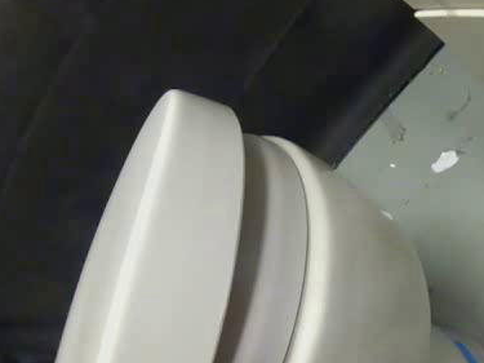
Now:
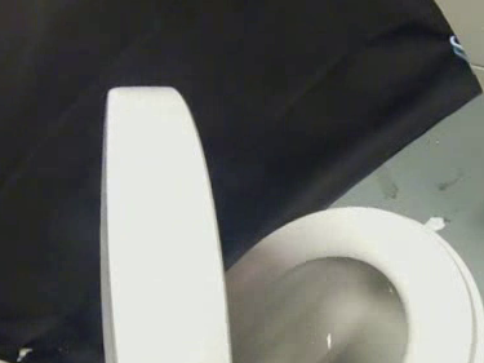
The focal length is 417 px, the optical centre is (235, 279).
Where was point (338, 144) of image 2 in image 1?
[333, 96]
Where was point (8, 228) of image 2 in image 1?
[16, 240]
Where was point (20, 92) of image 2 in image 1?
out of view
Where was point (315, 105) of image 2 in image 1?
[290, 60]
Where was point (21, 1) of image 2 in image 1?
out of view
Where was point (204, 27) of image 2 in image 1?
[138, 11]
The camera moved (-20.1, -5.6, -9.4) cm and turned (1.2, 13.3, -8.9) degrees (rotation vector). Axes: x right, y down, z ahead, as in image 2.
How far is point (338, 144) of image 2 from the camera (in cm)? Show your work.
In image 1: (333, 96)
Lens distortion: too large to triangulate
Estimated depth ≈ 117.4 cm
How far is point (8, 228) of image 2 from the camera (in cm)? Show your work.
In image 1: (16, 240)
Lens distortion: too large to triangulate
Estimated depth ≈ 95.2 cm
